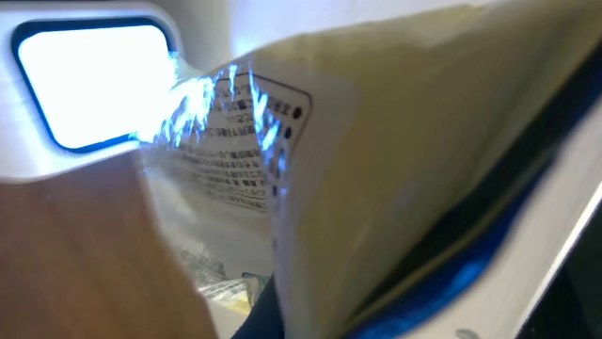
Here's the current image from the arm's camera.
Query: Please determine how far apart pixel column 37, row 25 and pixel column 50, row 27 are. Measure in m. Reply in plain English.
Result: Close to 0.005 m.
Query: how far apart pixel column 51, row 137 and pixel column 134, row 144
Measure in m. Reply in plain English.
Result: Somewhere around 0.047 m.
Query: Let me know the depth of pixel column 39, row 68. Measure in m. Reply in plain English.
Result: About 0.159 m from the camera.
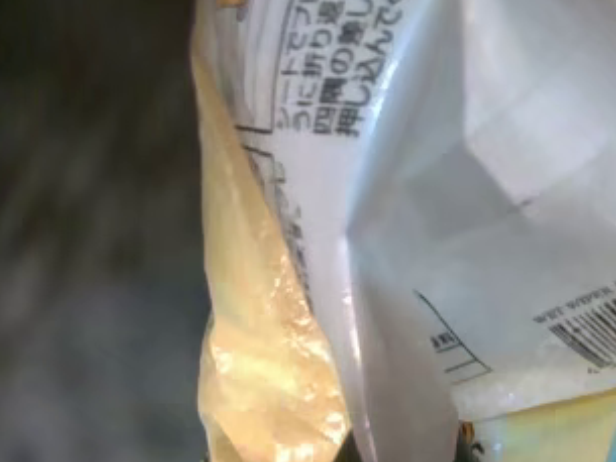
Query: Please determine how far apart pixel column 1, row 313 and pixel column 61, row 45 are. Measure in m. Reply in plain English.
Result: Close to 0.072 m.
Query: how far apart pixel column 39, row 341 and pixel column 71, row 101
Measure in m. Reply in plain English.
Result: Somewhere around 0.064 m.
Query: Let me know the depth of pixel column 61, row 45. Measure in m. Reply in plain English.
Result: About 0.169 m from the camera.
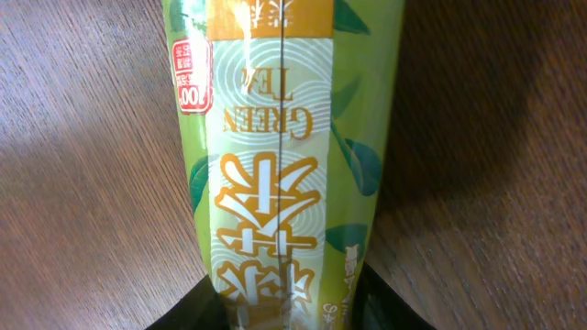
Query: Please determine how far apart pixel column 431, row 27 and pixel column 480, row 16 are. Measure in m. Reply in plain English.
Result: Close to 0.014 m.
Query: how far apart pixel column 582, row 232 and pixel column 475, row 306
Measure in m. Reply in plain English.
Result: Somewhere around 0.042 m.
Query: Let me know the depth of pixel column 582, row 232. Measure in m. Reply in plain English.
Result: About 0.094 m from the camera.
